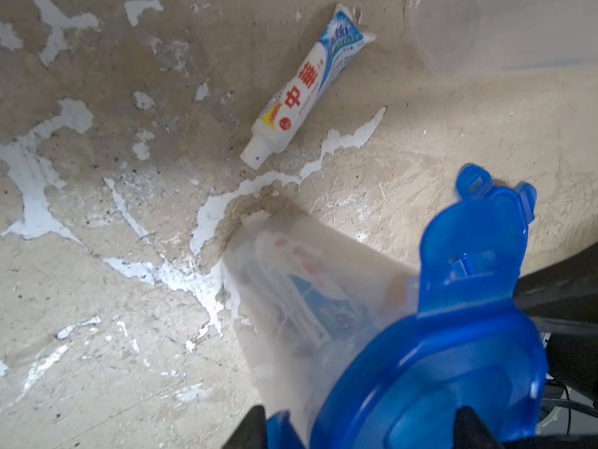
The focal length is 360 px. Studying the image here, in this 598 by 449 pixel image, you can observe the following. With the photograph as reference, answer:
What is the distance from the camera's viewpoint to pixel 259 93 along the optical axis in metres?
0.203

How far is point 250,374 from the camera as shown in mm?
235

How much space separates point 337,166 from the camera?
228mm

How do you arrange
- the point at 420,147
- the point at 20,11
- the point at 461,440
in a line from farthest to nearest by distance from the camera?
the point at 420,147
the point at 20,11
the point at 461,440

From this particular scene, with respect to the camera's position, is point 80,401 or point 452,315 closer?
point 452,315

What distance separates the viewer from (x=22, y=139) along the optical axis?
174 mm

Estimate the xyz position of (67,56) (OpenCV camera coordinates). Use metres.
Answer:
(-0.095, -0.066, 0.173)

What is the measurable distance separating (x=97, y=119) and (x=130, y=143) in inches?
0.60

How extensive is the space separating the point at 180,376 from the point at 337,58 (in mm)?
189

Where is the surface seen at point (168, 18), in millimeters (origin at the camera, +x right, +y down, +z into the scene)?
(-58, -89, 182)

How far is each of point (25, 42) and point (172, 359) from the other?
151 mm

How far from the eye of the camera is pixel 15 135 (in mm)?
172

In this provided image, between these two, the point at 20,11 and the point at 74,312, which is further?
the point at 74,312

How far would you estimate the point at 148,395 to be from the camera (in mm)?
215

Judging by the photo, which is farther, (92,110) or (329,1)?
(329,1)

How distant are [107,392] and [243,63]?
17.3cm

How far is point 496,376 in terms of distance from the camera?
9.4cm

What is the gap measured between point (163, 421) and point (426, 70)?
258mm

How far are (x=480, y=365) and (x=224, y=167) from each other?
6.14 inches

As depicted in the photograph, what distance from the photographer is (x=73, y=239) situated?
188 millimetres

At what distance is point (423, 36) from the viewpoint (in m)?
0.216

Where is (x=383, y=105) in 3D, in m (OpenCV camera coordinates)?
(0.056, -0.072, 0.231)

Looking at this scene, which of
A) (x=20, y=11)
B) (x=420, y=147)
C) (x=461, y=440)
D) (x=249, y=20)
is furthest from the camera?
(x=420, y=147)
